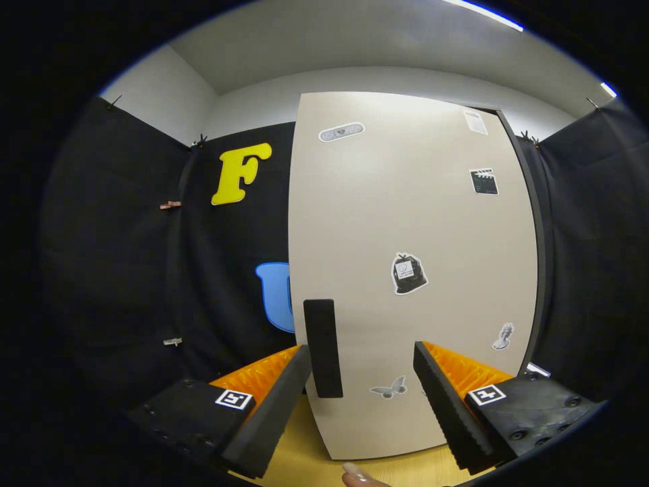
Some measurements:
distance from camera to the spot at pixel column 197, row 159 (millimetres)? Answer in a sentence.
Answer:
The spot at pixel column 197, row 159 appears at a camera distance of 890 mm.
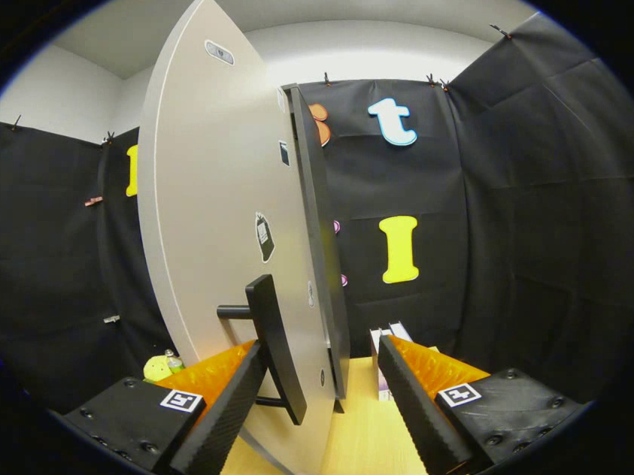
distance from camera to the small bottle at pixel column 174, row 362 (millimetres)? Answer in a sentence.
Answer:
The small bottle at pixel column 174, row 362 appears at a camera distance of 608 mm.
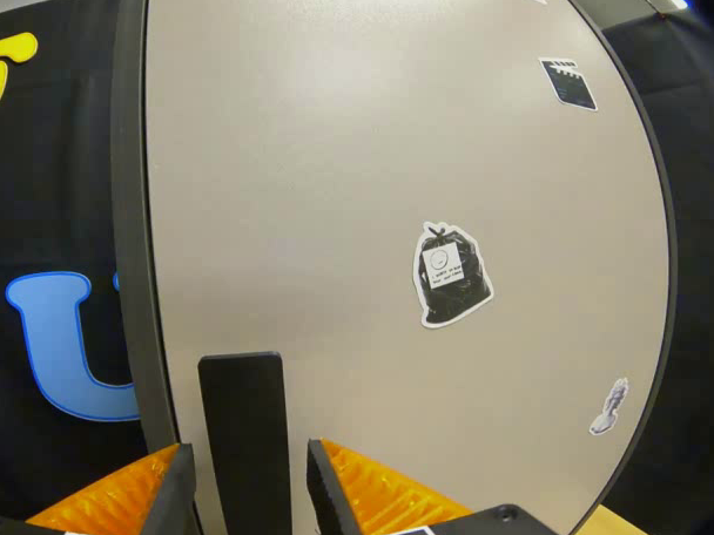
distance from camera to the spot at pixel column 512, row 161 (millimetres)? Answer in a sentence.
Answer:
The spot at pixel column 512, row 161 appears at a camera distance of 181 mm.
